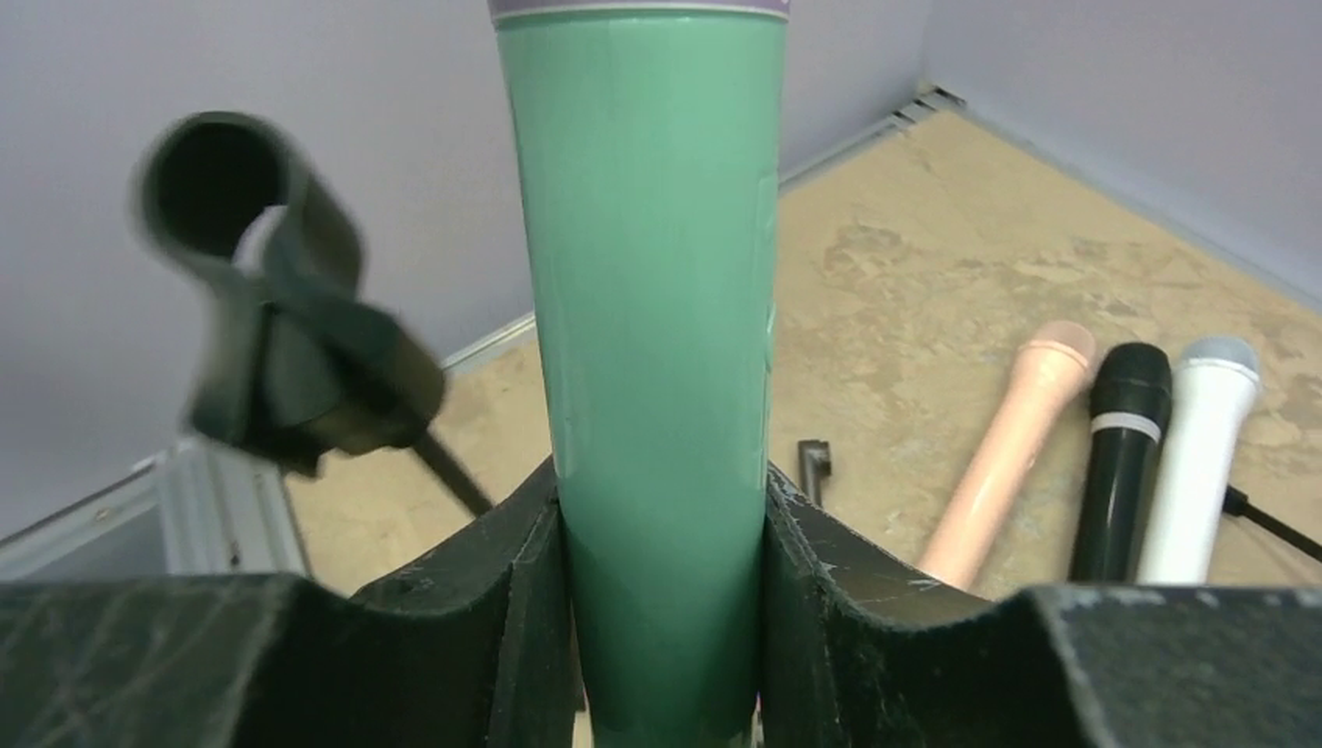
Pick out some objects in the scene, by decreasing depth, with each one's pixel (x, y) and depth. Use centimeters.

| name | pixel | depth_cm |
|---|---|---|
| pink microphone | [1054, 365] | 44.5 |
| black microphone | [1131, 395] | 42.7 |
| white microphone | [1216, 379] | 42.0 |

